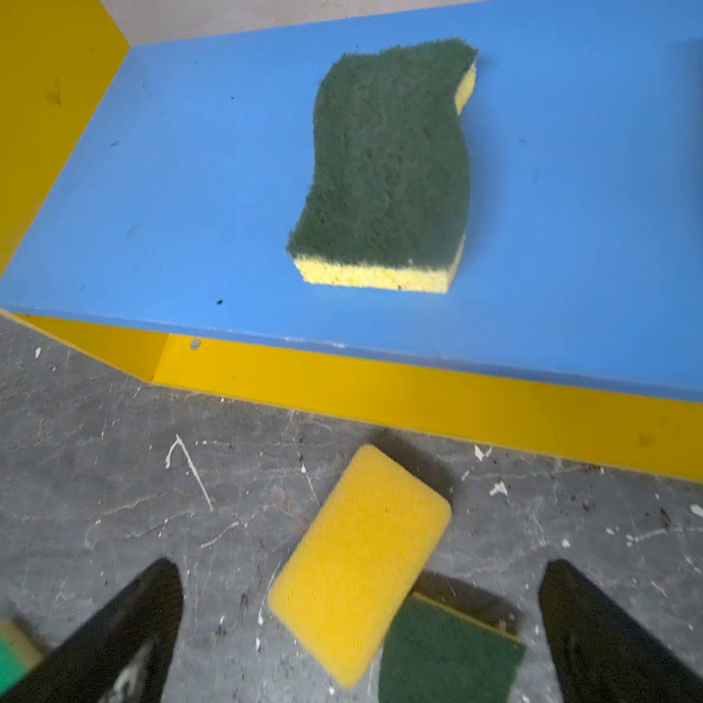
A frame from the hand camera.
width of the wavy sponge at (381,228) in scene: 0.068 m
distant one of the yellow sponge at (349,574), the wavy sponge at (381,228): the yellow sponge
the yellow sponge at (349,574) width across: 0.070 m
